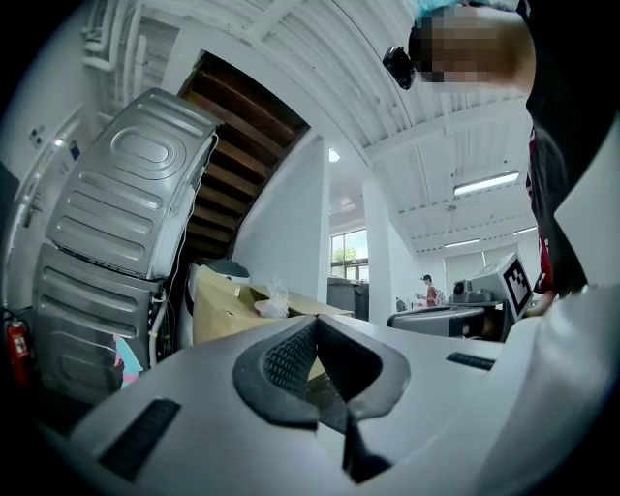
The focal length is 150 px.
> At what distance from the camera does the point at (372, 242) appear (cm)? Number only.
160.4
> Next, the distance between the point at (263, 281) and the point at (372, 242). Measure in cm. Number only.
123.7
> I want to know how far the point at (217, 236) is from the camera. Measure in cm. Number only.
184.2
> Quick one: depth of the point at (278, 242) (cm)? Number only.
131.4
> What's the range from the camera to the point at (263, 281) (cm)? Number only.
131.2
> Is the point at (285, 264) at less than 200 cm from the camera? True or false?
True.
